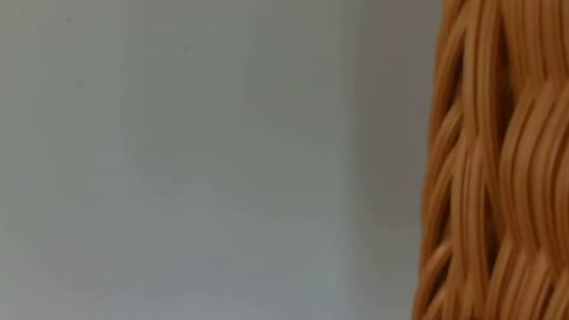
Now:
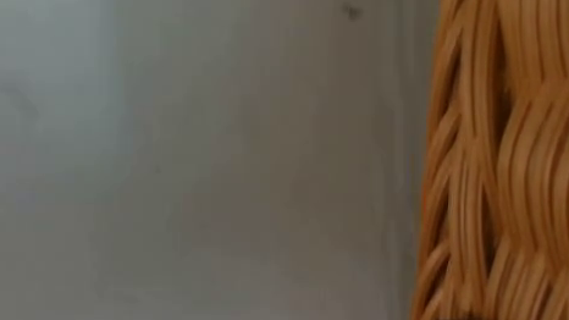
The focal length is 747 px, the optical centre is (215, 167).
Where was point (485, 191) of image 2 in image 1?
moved
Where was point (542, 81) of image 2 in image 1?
moved
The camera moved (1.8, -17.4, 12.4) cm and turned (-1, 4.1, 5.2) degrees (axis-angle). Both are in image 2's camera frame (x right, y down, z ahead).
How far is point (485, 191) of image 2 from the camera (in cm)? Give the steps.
Same point in image 1: it moved, so can't triangulate
Estimated depth ≈ 10.8 cm
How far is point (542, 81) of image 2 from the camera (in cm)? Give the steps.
Same point in image 1: it moved, so can't triangulate
Estimated depth ≈ 9.8 cm
